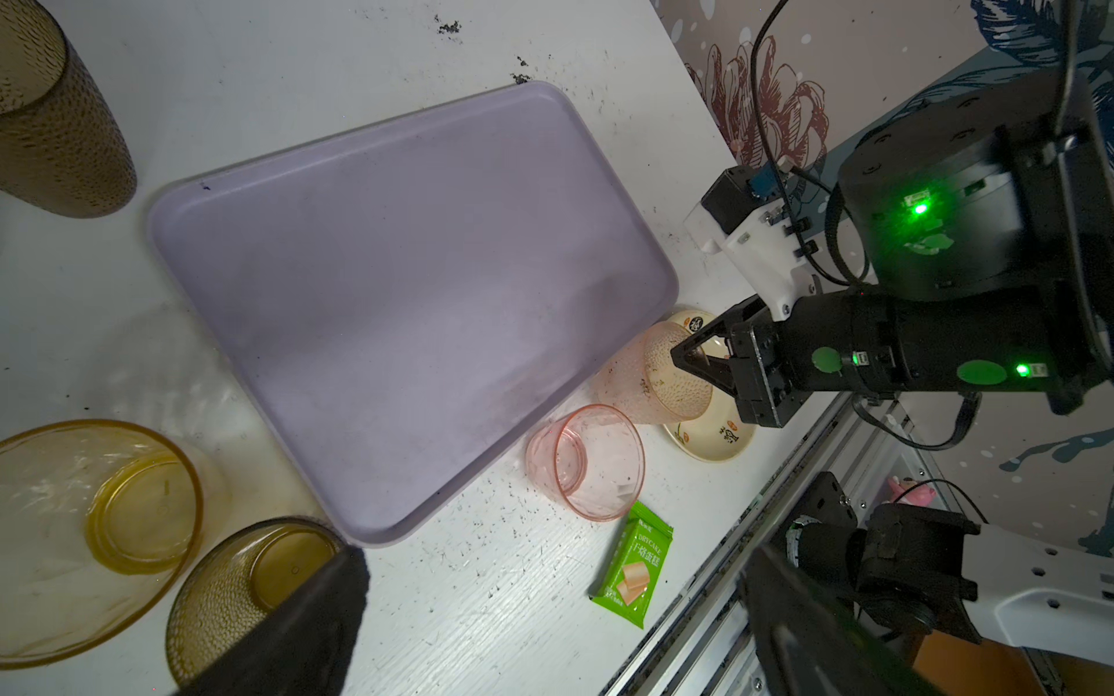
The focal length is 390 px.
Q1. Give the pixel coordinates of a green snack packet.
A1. [633, 572]

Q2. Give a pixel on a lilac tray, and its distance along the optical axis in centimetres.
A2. [410, 303], 31.8 centimeters

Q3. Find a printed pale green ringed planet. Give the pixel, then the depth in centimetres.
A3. This image doesn't seem to have a printed pale green ringed planet in it.

